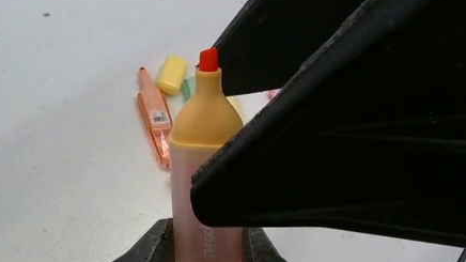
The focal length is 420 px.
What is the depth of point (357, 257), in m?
0.396
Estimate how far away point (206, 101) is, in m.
0.117
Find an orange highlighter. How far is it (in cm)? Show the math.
Pixel: (153, 106)
Edges: (143, 121), (169, 113)
Size in pixels = sqrt((169 - 143)**2 + (121 - 113)**2) = 27 px
Actual size ~ 2.6 cm
Distance = focal length * actual size / size in pixels = 420 * 2.6 / 27 = 40.4 cm
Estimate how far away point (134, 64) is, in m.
0.434
